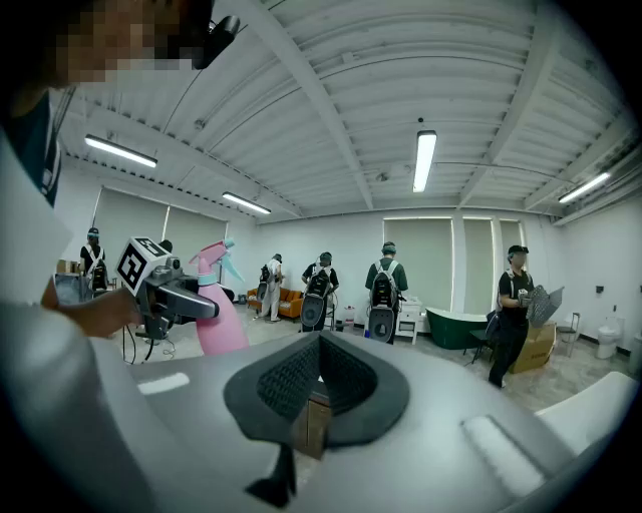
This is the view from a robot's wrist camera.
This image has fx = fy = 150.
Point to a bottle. 221,302
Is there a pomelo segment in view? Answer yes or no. no
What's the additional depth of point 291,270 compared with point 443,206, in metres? Approximately 1.56 meters.
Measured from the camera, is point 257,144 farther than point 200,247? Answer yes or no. no
